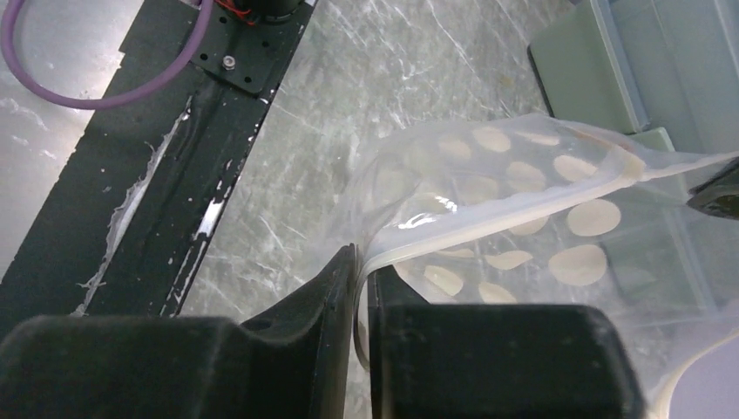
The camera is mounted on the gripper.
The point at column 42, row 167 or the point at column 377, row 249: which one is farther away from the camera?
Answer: The point at column 42, row 167
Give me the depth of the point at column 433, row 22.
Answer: 451 millimeters
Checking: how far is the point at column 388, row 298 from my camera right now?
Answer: 89 millimeters
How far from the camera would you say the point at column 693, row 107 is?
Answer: 391 millimeters
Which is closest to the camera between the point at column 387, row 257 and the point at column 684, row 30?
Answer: The point at column 387, row 257
